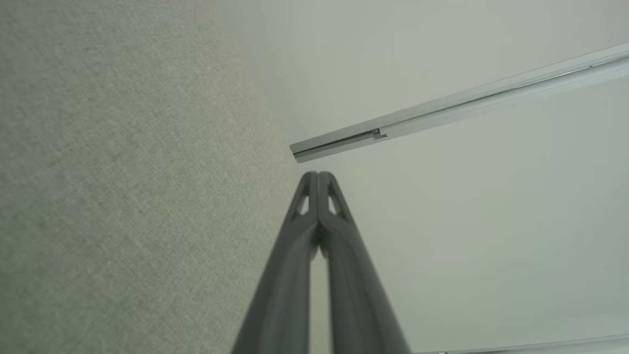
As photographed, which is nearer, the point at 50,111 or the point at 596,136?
the point at 50,111

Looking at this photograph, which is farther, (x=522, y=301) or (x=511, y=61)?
(x=522, y=301)

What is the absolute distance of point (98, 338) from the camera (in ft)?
0.428

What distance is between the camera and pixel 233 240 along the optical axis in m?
0.233

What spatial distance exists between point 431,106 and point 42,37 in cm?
66.4

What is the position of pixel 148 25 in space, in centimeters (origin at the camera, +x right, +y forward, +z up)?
(-13.2, 20.5, 12.1)

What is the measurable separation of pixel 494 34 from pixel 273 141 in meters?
0.529

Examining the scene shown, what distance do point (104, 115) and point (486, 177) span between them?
2.662ft

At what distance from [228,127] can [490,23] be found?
581 millimetres

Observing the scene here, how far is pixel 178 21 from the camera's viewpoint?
24.2 centimetres

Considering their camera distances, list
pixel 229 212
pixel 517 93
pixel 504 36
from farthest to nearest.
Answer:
pixel 517 93 → pixel 504 36 → pixel 229 212

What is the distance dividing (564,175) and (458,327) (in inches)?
28.31

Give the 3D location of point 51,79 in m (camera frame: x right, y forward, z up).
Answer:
(-0.137, 0.134, 0.051)

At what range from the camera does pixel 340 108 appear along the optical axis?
0.664 m

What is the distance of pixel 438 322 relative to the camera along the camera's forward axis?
1.052 metres

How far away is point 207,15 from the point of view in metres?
0.298

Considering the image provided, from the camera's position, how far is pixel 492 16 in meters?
0.507

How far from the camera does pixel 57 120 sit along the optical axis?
13.3 cm

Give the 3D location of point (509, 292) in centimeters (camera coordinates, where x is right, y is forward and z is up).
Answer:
(67.6, 90.6, -40.2)

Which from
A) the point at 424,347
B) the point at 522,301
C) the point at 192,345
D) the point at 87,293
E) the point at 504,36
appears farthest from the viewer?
the point at 424,347

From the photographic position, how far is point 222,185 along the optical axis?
9.37 inches

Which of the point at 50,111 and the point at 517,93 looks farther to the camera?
the point at 517,93

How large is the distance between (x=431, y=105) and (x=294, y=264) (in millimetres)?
661
